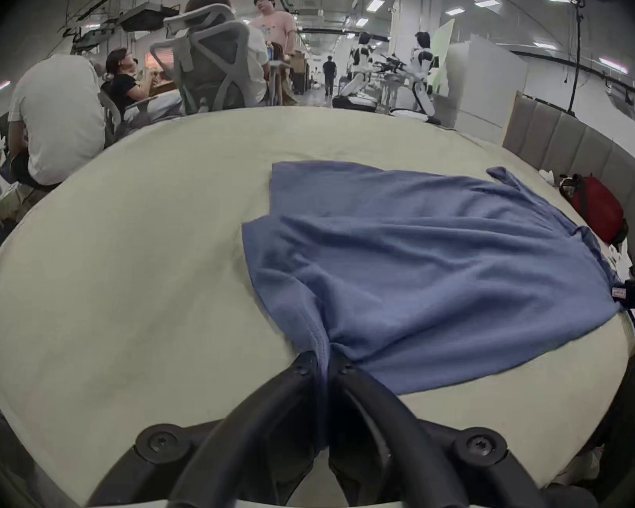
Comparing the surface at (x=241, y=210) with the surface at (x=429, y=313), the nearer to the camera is the surface at (x=429, y=313).
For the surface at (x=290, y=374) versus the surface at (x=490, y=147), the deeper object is the surface at (x=490, y=147).
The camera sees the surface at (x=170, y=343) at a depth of 4.4 in.
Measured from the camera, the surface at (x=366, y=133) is 19.7 in away.
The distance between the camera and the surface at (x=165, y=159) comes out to 13.9 in.
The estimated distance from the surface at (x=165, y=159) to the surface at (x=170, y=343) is 16.0 in.
